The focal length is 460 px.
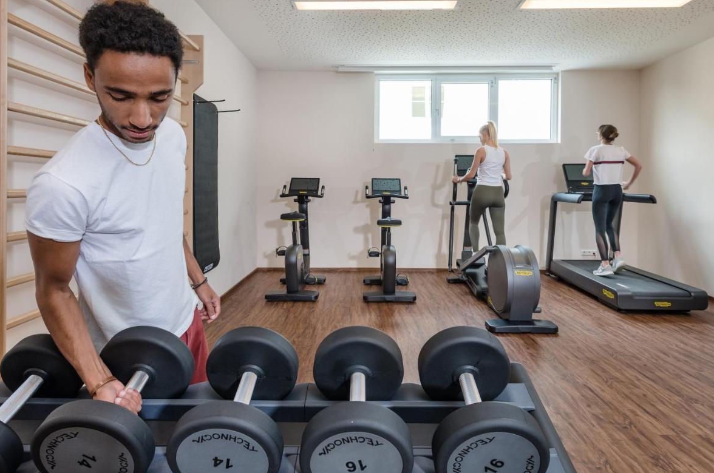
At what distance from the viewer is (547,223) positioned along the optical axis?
5473mm

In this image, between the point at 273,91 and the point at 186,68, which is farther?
the point at 273,91

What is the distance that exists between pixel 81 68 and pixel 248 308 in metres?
2.35

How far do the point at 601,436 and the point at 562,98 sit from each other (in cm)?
445

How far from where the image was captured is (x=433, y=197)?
5455mm

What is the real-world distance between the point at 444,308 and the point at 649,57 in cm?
352

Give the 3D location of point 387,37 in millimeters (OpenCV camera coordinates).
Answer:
(271, -1809, 4127)

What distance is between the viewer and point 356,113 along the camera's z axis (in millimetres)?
5414

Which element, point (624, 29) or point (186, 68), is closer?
point (186, 68)

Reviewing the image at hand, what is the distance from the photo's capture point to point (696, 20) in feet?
12.3

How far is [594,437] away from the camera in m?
1.84

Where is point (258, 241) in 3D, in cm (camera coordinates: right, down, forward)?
(-120, 6, 551)

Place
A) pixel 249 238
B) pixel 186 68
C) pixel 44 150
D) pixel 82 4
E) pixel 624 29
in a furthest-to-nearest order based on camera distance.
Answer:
pixel 249 238, pixel 624 29, pixel 186 68, pixel 82 4, pixel 44 150

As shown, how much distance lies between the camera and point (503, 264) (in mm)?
3258

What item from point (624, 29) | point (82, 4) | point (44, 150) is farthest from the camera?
point (624, 29)

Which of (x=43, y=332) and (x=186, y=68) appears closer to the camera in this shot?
(x=43, y=332)

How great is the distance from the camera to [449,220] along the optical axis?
5436 millimetres

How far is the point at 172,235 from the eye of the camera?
96 centimetres

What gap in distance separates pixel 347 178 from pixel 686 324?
352 centimetres

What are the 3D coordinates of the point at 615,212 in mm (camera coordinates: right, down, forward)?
(2365, -218, 4232)

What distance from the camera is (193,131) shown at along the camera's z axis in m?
2.89

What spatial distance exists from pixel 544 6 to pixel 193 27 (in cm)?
262

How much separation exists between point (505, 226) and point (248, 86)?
3.38 m
